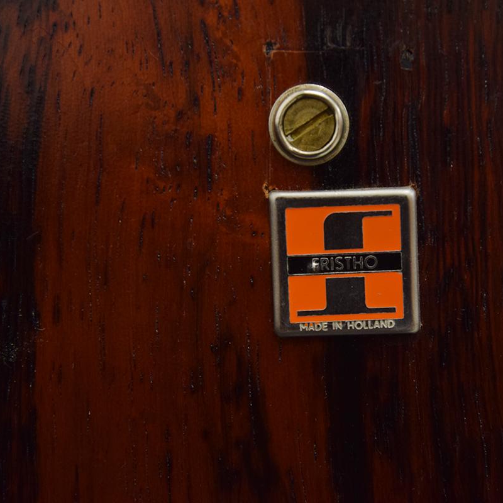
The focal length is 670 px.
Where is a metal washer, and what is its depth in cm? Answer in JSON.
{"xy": [337, 129], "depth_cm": 11.3}
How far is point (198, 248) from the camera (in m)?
0.116
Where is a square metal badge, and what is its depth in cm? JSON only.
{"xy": [344, 261], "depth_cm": 11.4}
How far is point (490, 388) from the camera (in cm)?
11.7
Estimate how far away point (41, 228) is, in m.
0.115
